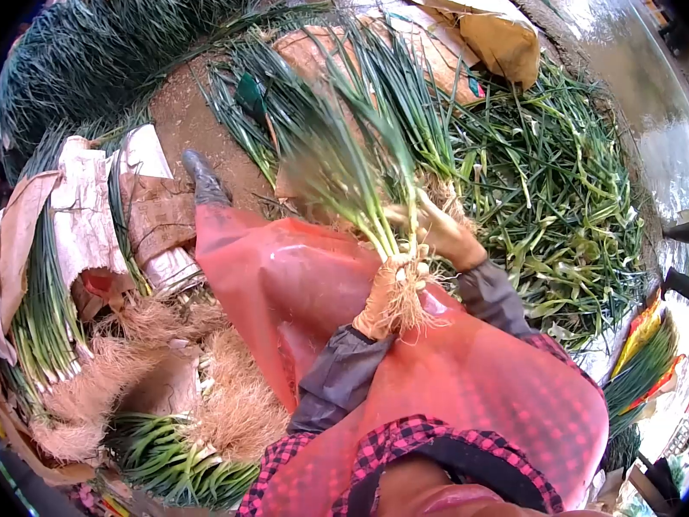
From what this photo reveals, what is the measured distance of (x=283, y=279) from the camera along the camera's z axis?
0.387m

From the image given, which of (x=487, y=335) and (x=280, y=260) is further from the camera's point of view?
(x=280, y=260)

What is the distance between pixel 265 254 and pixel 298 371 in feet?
0.681

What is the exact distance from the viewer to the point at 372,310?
14.87 inches

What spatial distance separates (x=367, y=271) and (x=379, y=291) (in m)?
0.068

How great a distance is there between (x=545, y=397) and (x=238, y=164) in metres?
0.905

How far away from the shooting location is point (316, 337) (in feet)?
1.453

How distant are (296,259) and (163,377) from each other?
0.655m

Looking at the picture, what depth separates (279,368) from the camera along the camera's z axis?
1.424ft

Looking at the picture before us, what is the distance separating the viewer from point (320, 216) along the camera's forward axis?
2.303 ft

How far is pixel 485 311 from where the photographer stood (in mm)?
378

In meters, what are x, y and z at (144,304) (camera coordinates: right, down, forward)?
(-0.426, 0.095, 0.438)

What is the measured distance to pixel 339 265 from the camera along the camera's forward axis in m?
0.409

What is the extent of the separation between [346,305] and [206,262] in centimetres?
26.2

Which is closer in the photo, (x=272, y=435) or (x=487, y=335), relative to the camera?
(x=487, y=335)

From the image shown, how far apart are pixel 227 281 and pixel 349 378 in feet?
0.826

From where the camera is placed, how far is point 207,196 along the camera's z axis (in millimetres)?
611

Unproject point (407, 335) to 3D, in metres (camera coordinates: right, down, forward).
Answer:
(0.088, 0.109, 0.354)

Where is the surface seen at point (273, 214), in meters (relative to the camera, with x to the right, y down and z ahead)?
(-0.216, -0.135, 0.778)

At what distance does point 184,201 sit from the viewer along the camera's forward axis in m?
0.708

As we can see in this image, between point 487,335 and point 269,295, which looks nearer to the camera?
point 487,335
